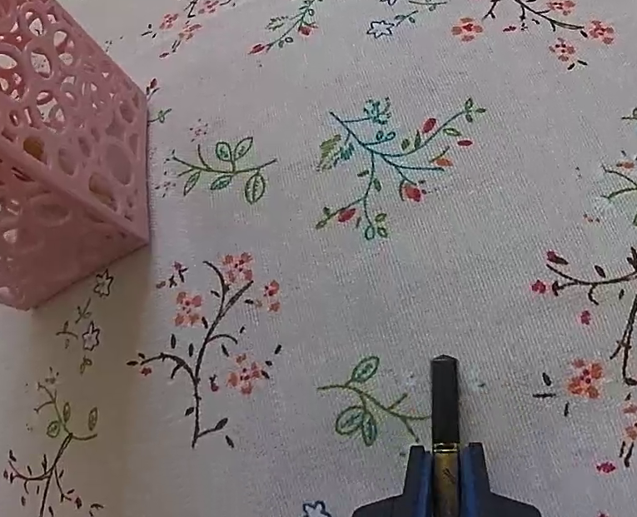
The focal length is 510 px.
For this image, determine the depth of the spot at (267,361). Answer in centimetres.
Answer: 13.9cm
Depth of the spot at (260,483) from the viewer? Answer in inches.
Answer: 5.1in
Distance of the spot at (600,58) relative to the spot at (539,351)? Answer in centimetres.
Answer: 9.9cm
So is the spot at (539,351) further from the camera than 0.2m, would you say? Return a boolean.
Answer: false
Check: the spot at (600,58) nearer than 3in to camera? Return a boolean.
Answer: false
